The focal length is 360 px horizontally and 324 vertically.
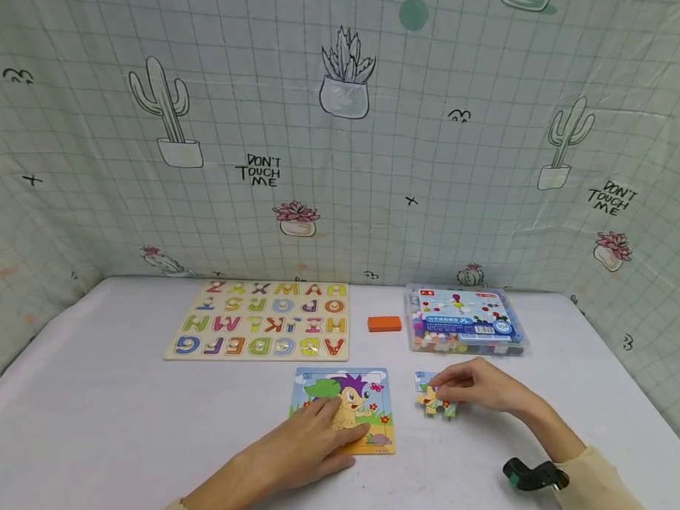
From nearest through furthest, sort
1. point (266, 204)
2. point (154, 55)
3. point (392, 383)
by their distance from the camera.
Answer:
point (154, 55)
point (392, 383)
point (266, 204)

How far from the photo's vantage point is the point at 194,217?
0.650 metres

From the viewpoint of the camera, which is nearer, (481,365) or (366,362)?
(481,365)

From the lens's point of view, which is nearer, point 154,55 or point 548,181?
point 154,55

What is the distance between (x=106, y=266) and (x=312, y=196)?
44.7 centimetres

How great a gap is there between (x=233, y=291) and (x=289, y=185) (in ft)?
0.899

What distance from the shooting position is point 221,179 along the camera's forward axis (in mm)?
609

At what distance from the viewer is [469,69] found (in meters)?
0.491

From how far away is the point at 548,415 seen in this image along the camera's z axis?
0.417 meters

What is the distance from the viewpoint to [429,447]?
0.491 metres

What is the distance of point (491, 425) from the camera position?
523 millimetres

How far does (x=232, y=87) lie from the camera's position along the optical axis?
52.3 centimetres

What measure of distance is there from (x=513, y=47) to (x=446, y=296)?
47.0cm

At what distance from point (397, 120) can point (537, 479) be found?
556mm

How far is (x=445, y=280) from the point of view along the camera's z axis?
2.507ft

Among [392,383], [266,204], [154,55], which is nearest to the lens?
[154,55]

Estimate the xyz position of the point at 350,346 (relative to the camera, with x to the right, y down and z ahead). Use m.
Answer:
(0.020, 0.179, 0.642)

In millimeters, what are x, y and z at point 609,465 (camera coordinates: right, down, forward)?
(293, 255, 370)

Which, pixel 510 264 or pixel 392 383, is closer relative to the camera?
pixel 392 383

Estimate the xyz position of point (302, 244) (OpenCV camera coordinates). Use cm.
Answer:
(-7.2, -2.2, 71.9)

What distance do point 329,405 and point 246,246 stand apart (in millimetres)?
356

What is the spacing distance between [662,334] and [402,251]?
0.457m

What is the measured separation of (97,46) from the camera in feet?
1.592
